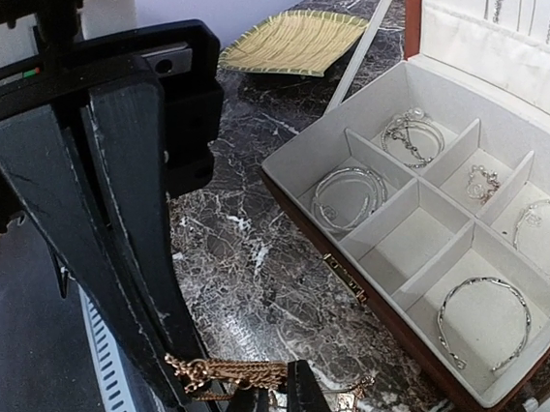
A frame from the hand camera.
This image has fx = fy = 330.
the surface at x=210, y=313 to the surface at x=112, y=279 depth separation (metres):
0.205
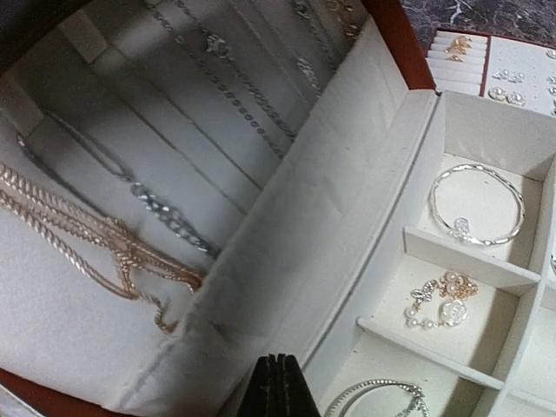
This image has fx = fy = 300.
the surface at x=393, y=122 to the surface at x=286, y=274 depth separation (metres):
0.038
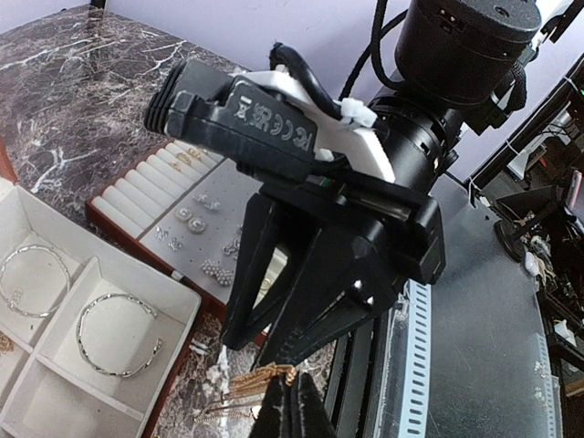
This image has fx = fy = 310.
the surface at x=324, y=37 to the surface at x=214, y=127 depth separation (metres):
0.463
